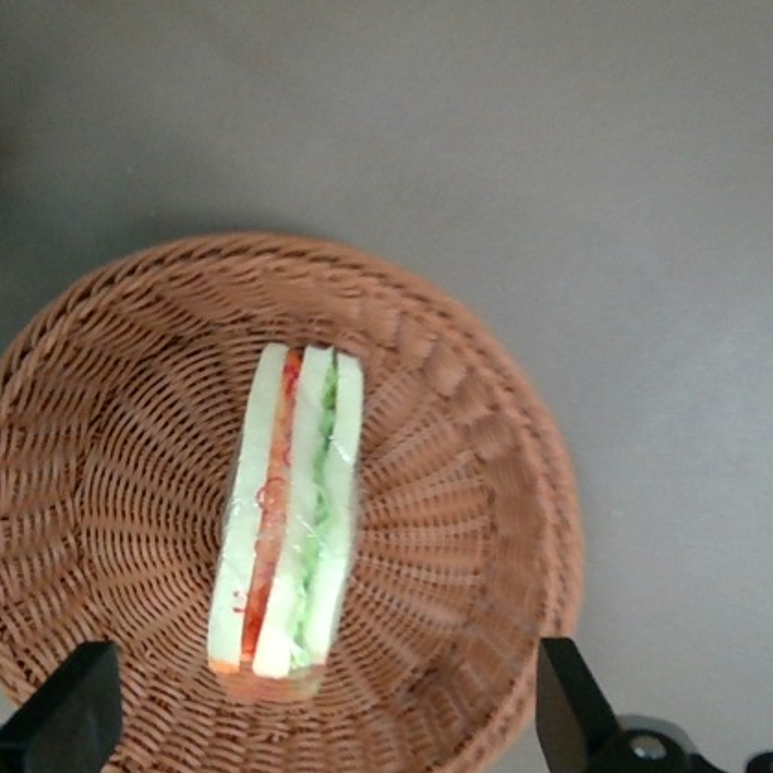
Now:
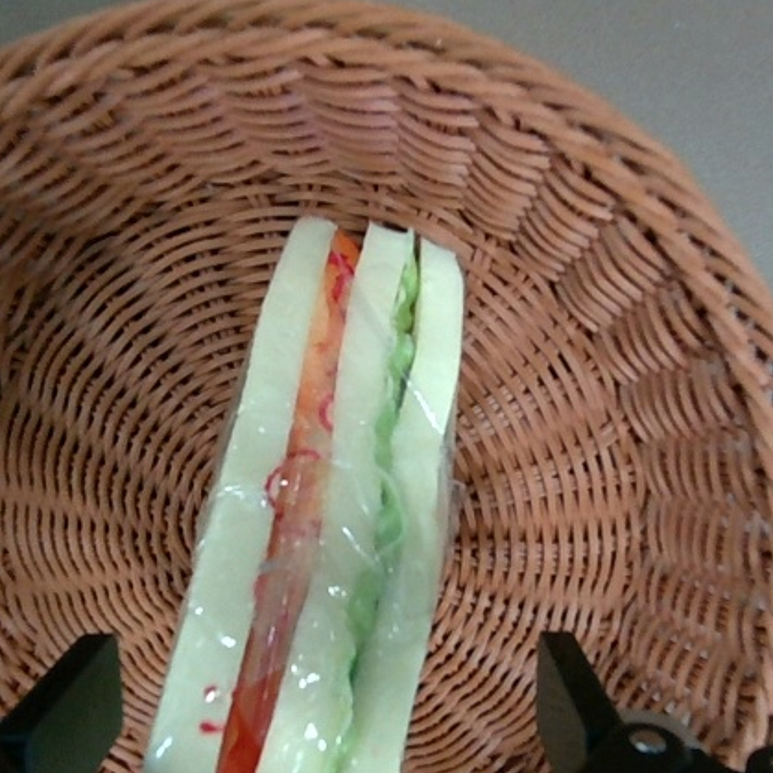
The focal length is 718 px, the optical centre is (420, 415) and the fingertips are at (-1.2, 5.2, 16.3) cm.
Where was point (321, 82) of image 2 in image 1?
[273, 276]
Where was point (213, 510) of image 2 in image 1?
[230, 511]
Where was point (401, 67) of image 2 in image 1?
[314, 271]
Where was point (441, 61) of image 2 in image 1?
[335, 267]
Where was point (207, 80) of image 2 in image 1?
[209, 277]
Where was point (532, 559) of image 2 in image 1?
[422, 537]
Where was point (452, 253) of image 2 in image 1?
[356, 358]
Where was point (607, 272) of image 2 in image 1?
[446, 364]
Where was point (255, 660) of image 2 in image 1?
[257, 579]
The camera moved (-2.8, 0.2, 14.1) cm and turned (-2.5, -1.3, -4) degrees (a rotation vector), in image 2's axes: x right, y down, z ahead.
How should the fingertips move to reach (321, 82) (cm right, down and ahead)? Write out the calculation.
In image 1: (273, 276)
Lens distortion: small
Corrected for the turn = (273, 276) rotated by (2.5, 1.3, 4) degrees = (300, 234)
Shift in y = 234 − 82 = 152 px
Pixels from centre = 234 − 415 = -181 px
Depth = (focal length × move down − pixels from centre × move ahead) / shift = (718 × 0.2 − (-181) × 14.1) / 152 = (143.6 − (-2552.1)) / 152 = 2695.7 / 152 = 17.7 cm
Right of the camera = (x − centre x) × depth / focal length = (321 − 420) × 17.7 / 718 = -2.4 cm
Down from the camera = (y − centre y) × depth / focal length = (82 − 415) × 17.7 / 718 = -8.2 cm
From the fingertips = (right, down, depth) − fingertips = (-2.4, -8.2, 17.7) − (-1.2, 5.2, 16.3) = (-1.2, -13.4, 1.4) cm
Between the fingers? no
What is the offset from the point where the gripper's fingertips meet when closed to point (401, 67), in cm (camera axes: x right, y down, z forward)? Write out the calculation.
In image 1: (314, 271)
Lens distortion: small
Corrected for the turn = (314, 271) rotated by (2.5, 1.3, 4) degrees = (341, 232)
Shift in y = 232 − 67 = 165 px
Pixels from centre = 232 − 415 = -183 px
Depth = (focal length × move down − pixels from centre × move ahead) / shift = (718 × 0.2 − (-183) × 14.1) / 165 = (143.6 − (-2580.3)) / 165 = 2723.9 / 165 = 16.5 cm
Right of the camera = (x − centre x) × depth / focal length = (401 − 420) × 16.5 / 718 = -0.4 cm
Down from the camera = (y − centre y) × depth / focal length = (67 − 415) × 16.5 / 718 = -8.0 cm
From the fingertips = (right, down, depth) − fingertips = (-0.4, -8.0, 16.5) − (-1.2, 5.2, 16.3) = (0.8, -13.2, 0.2) cm
Between the fingers? no
